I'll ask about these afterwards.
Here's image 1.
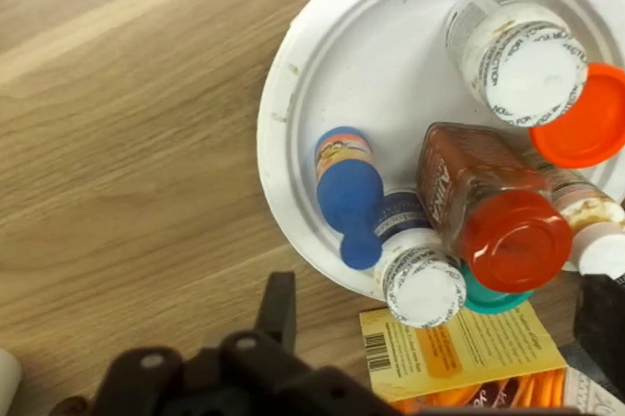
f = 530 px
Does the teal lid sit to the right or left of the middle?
Right.
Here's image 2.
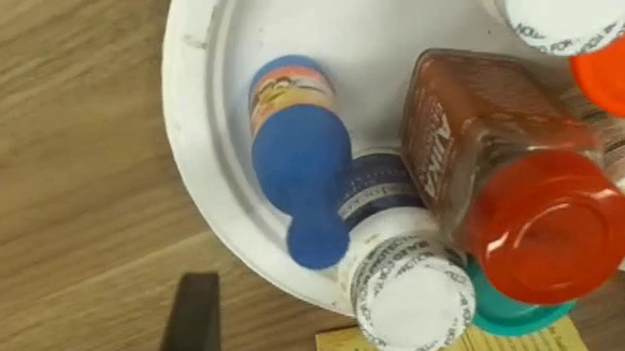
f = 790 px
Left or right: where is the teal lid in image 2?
Right.
